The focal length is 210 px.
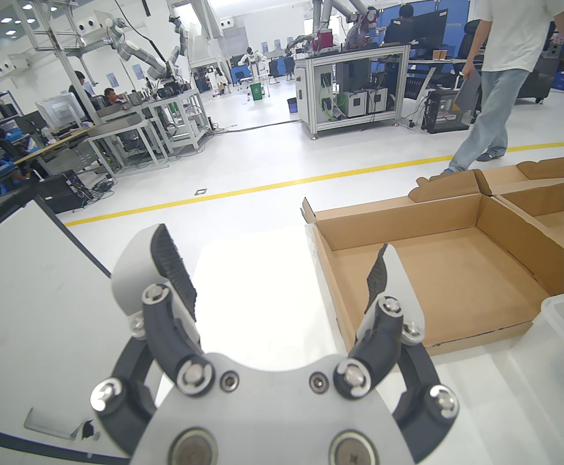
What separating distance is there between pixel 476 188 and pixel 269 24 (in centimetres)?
652.7

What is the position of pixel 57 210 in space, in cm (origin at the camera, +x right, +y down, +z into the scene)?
(-284.1, -33.2, 258.6)

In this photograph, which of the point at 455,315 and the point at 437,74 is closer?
the point at 455,315

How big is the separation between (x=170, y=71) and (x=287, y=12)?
347.8cm

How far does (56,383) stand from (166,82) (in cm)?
392.7

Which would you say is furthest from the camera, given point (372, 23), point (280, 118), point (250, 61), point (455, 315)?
point (250, 61)

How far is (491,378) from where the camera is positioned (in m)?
0.211

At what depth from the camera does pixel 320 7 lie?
2.445 m

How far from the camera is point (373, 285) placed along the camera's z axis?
0.348ft

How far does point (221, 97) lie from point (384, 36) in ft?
15.092

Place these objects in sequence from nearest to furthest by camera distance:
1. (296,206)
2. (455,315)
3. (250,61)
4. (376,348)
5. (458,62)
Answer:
1. (376,348)
2. (455,315)
3. (296,206)
4. (458,62)
5. (250,61)

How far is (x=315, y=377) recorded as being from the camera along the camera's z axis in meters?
0.061

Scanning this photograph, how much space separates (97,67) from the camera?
360.8cm

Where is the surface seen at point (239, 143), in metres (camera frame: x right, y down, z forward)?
(-0.552, -1.442, 3.270)

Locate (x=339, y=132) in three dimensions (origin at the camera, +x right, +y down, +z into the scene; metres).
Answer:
(0.891, -1.407, 2.850)

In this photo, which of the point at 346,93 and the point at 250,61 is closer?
the point at 346,93

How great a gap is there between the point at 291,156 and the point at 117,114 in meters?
2.770

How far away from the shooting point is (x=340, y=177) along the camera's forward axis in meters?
1.976

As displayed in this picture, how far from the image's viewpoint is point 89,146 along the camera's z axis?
3.319m

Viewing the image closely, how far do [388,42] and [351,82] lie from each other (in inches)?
22.90

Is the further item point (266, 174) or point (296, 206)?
point (266, 174)

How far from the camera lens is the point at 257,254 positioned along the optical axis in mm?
438

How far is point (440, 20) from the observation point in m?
1.880
